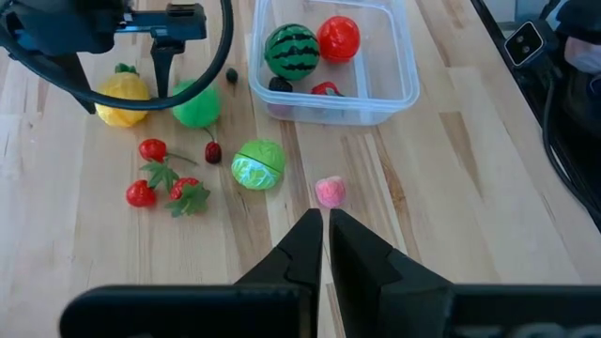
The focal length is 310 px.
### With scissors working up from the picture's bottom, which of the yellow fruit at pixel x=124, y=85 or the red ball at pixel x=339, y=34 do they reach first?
the yellow fruit

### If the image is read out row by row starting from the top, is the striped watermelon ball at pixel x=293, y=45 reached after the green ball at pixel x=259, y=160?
no

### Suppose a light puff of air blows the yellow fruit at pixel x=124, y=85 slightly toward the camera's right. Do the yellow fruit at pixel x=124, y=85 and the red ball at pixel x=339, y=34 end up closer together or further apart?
closer together

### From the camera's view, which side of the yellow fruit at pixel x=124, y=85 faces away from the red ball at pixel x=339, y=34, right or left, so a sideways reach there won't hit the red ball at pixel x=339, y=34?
left

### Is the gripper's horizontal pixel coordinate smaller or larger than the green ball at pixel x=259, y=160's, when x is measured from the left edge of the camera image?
larger

